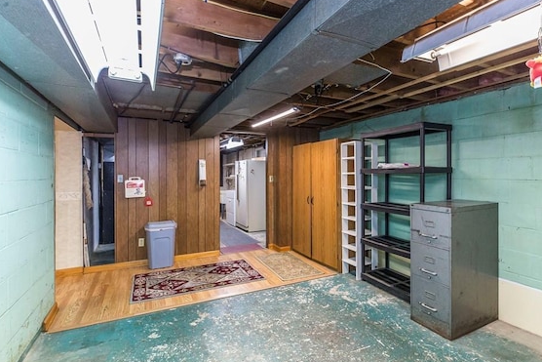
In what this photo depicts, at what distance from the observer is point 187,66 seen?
2.47 meters

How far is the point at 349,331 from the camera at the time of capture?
8.22 ft

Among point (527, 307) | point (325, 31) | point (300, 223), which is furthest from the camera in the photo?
point (300, 223)

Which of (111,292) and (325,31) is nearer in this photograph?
(325,31)

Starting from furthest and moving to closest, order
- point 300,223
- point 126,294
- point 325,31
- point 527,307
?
1. point 300,223
2. point 126,294
3. point 527,307
4. point 325,31

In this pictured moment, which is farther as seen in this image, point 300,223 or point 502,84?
point 300,223

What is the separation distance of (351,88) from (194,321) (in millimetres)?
2915

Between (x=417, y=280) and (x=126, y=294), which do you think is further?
(x=126, y=294)

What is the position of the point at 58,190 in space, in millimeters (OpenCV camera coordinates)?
(-2976, 133, 4050)

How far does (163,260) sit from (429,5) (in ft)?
14.5

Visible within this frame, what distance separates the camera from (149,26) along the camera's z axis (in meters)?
1.27

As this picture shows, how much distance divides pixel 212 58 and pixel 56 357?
2.63 metres

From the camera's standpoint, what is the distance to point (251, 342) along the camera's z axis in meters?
2.38

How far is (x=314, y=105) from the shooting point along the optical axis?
3512mm

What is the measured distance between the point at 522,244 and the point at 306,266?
2688 millimetres

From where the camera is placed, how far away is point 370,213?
3871 mm

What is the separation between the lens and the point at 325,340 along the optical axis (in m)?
2.38

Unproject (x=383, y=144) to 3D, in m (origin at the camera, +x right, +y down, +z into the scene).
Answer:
(1.68, -0.54, 3.99)

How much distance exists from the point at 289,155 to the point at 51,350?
164 inches

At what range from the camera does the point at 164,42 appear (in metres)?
2.04

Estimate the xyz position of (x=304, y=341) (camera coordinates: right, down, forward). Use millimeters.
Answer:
(295, 1374, 2362)

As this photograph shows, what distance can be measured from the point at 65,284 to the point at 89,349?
183 centimetres

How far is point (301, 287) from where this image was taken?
3.51 metres
